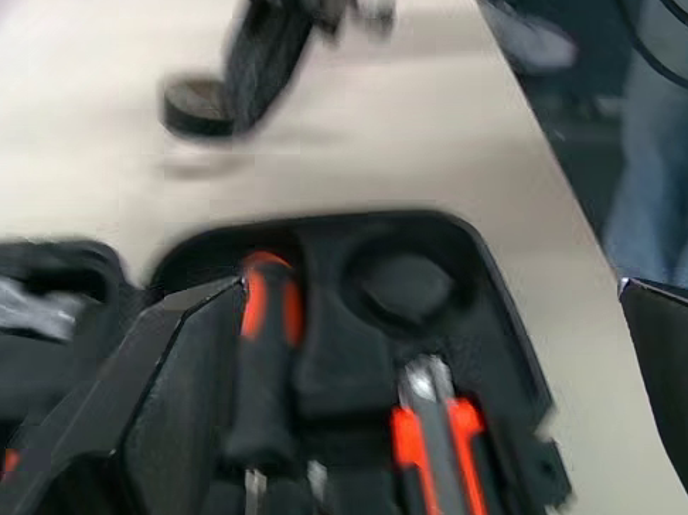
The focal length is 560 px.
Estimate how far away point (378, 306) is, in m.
0.221
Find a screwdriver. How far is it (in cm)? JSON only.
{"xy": [436, 423], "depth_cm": 18.5}
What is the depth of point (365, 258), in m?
0.235
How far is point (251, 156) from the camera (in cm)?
29.6
